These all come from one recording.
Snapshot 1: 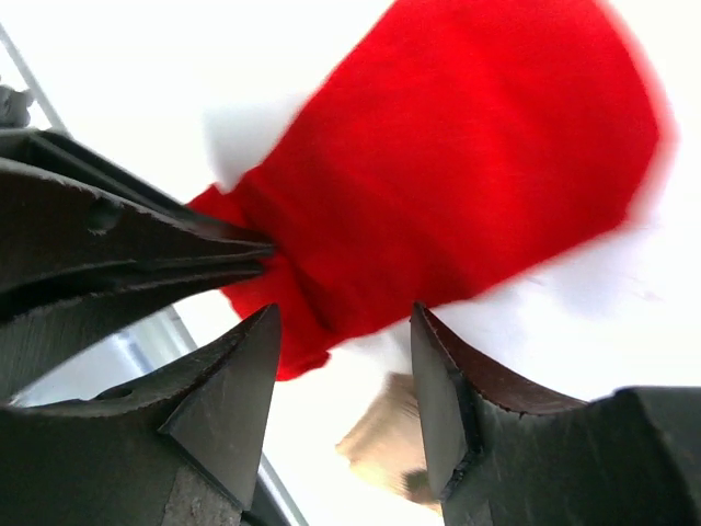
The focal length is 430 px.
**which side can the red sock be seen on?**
Right

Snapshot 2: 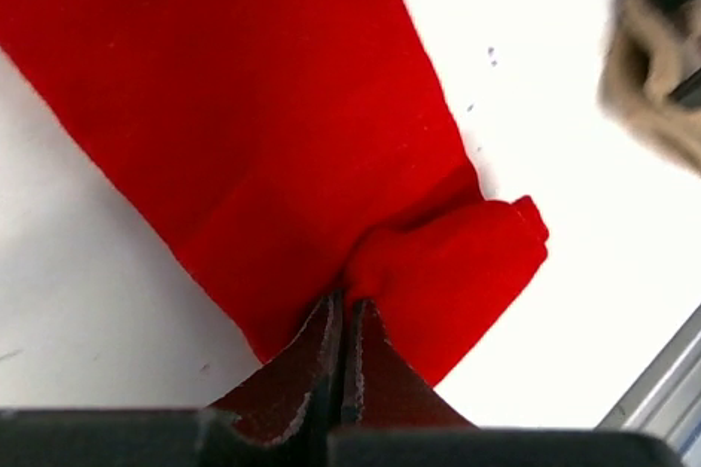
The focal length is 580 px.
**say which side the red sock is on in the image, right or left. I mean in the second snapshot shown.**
Left

